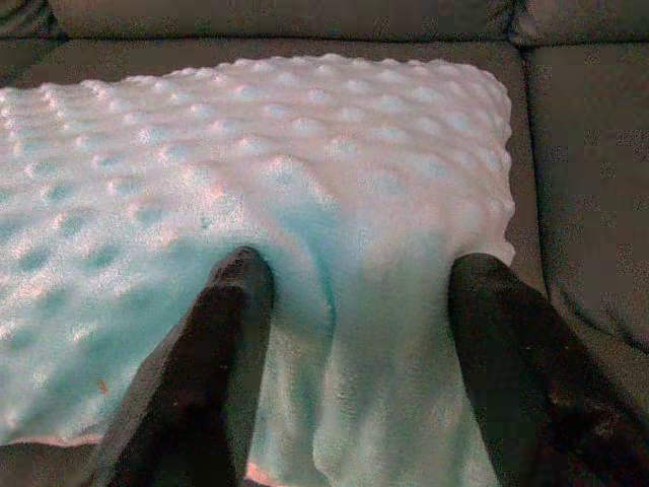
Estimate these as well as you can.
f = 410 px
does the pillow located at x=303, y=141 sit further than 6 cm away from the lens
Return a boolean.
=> True
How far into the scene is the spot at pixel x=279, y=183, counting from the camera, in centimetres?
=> 10.7 cm.
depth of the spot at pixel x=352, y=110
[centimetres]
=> 15.8 cm.
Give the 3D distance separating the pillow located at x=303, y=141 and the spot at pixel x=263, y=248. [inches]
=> 1.8 in.
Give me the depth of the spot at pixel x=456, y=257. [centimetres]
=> 9.9 cm.
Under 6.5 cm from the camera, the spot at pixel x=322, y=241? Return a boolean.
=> False
